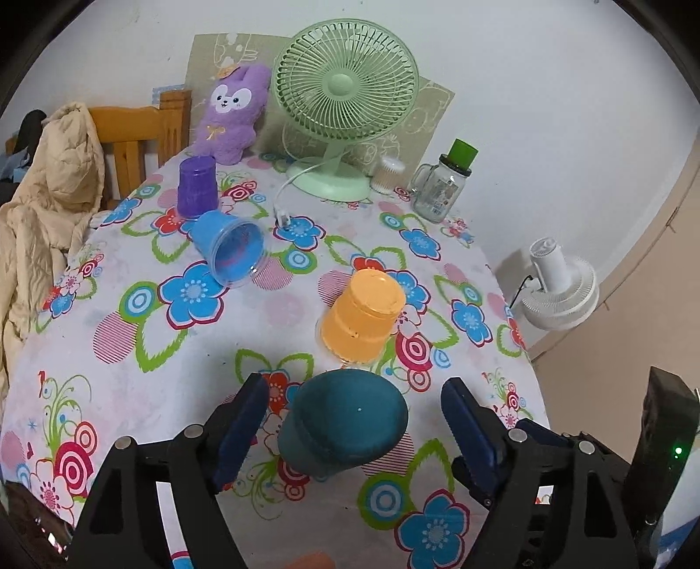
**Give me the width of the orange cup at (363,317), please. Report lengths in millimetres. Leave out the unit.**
58

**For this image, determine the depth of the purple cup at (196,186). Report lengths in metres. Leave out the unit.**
0.290

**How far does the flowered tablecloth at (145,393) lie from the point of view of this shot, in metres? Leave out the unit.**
0.177

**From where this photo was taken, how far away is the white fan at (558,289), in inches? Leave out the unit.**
25.0

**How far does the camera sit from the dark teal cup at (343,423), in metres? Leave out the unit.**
0.122

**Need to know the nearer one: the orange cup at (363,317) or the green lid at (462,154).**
orange cup

